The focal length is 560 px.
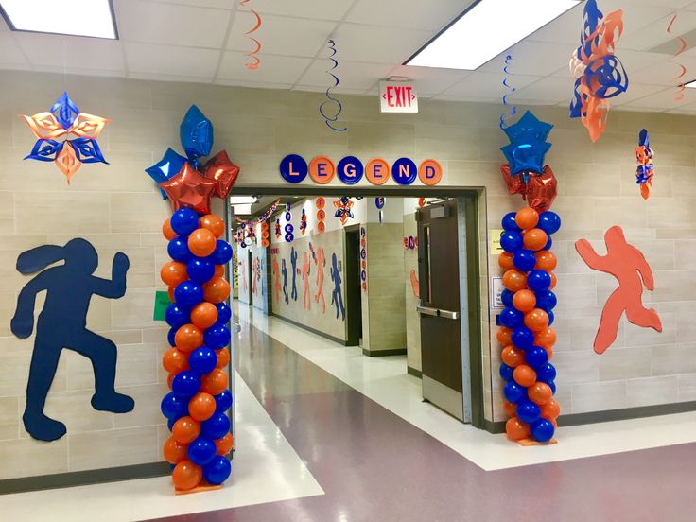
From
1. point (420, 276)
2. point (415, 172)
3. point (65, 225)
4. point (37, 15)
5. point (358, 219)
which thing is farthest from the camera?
point (358, 219)

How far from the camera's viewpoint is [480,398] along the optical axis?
5125 millimetres

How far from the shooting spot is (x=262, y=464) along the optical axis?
432cm

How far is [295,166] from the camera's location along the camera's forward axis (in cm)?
452

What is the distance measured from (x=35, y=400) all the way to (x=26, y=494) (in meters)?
0.63

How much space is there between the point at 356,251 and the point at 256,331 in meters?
3.91

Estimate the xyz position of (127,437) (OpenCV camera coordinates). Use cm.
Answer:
(-163, 130, 411)

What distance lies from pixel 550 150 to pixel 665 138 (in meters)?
1.36

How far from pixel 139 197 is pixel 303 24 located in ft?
5.96

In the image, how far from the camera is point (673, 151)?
5.61 meters

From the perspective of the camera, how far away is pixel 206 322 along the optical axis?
3783mm

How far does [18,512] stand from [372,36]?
12.4 feet

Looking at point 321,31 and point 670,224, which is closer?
point 321,31

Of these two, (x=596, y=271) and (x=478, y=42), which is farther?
(x=596, y=271)

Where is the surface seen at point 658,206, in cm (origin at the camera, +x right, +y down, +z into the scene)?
(308, -54, 553)

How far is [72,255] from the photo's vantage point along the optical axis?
4039 millimetres

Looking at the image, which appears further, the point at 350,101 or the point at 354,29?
the point at 350,101

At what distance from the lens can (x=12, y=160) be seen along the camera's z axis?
3.95 metres

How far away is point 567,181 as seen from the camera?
17.2ft

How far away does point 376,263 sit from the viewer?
9.31 m

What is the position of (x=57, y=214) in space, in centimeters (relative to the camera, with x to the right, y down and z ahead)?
(-210, -34, 403)

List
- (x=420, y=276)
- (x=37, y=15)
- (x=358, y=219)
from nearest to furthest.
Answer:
(x=37, y=15), (x=420, y=276), (x=358, y=219)

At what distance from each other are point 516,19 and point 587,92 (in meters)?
1.07
